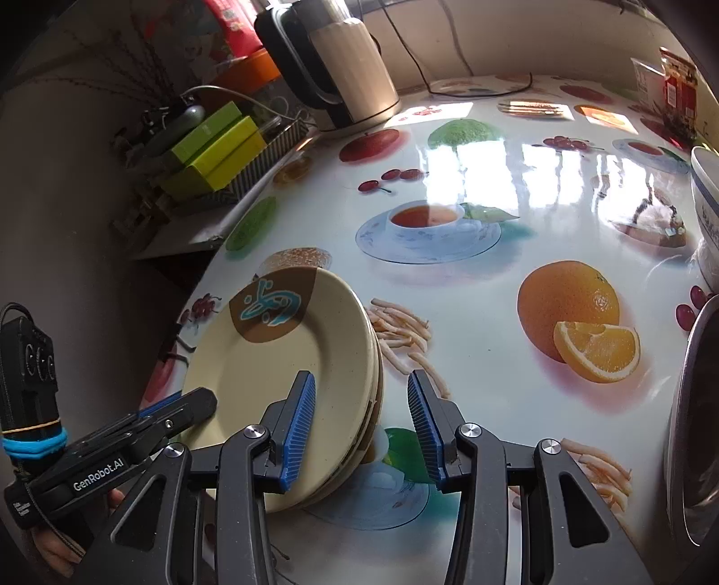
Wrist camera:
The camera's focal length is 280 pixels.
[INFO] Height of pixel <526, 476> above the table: 4 cm
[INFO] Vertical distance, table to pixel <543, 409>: 0 cm
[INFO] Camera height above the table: 13 cm
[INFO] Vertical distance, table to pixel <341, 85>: 8 cm
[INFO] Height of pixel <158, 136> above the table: 19 cm
